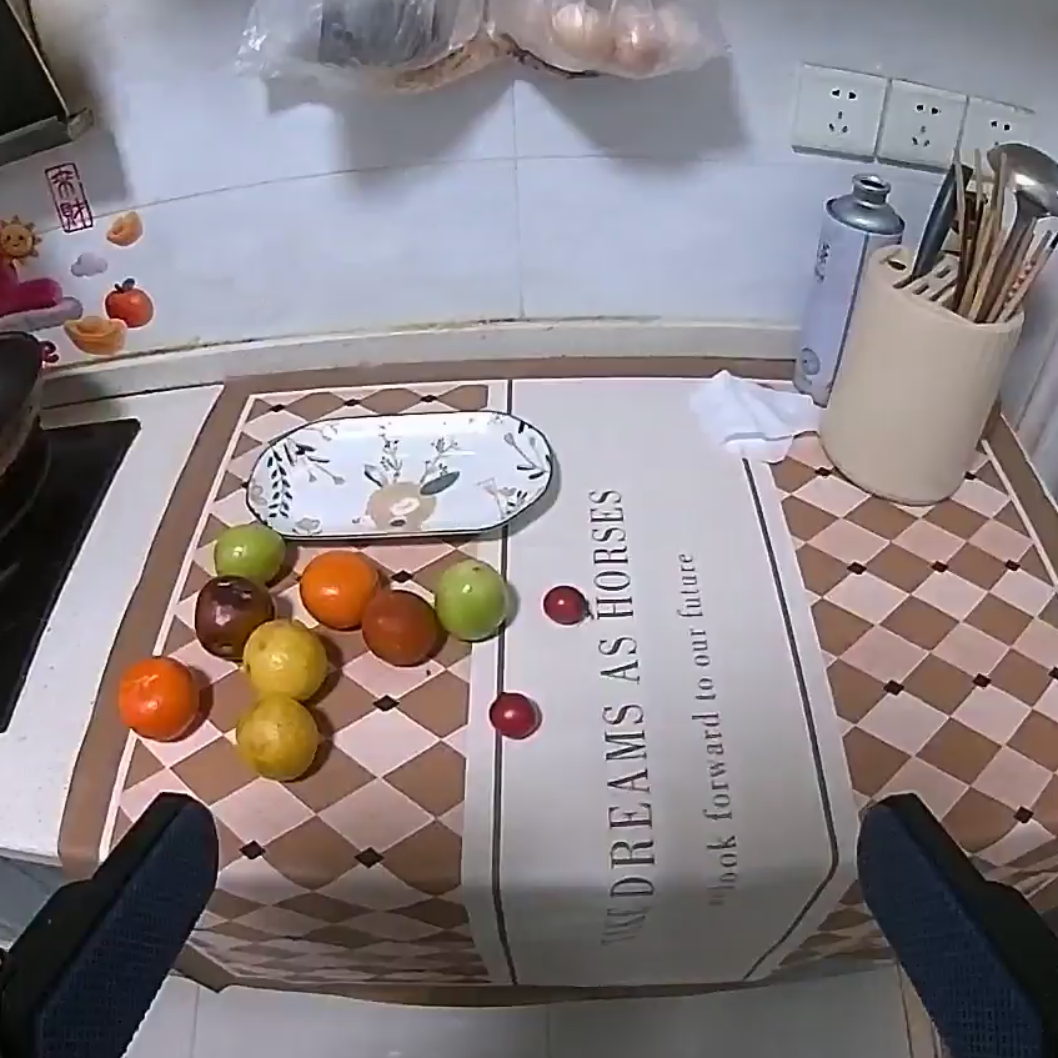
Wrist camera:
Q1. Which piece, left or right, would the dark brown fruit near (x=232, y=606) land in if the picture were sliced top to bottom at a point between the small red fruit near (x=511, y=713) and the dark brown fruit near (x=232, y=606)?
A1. left

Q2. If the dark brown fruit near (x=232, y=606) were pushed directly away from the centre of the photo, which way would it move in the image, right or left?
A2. left

